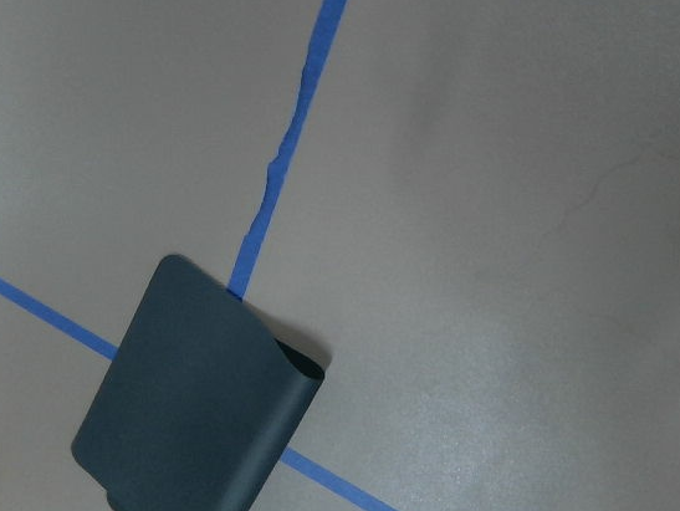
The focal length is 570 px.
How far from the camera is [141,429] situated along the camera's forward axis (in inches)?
12.89

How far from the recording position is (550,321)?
0.242 metres

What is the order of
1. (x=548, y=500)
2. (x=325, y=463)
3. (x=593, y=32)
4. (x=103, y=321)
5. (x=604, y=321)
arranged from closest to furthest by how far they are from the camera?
(x=593, y=32) < (x=604, y=321) < (x=548, y=500) < (x=325, y=463) < (x=103, y=321)

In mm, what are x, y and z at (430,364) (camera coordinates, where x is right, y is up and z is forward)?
(42, -51, 266)

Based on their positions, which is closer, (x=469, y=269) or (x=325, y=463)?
(x=469, y=269)

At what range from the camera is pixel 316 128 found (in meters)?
0.257

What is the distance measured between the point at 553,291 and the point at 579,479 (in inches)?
3.48

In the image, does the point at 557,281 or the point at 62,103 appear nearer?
the point at 557,281

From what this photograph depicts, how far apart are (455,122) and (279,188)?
3.45 inches

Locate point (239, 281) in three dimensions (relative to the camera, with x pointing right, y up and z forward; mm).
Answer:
(-50, -13, 290)

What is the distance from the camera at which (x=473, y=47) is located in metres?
0.225

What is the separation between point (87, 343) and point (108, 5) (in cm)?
18.4

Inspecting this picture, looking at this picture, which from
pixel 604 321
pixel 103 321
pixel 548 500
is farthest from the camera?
pixel 103 321

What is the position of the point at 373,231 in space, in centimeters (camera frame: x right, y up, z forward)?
(1.5, 1.1, 26.0)

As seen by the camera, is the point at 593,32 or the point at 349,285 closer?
the point at 593,32

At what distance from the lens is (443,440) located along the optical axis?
274 mm

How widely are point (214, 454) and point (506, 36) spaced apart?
0.245 m

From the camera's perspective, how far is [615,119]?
21.4 cm

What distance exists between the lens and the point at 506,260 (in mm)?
242

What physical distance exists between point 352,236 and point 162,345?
4.91 inches

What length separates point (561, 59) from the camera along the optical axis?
21.6cm

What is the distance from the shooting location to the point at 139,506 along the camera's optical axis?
0.337 metres

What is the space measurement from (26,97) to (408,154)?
0.210m
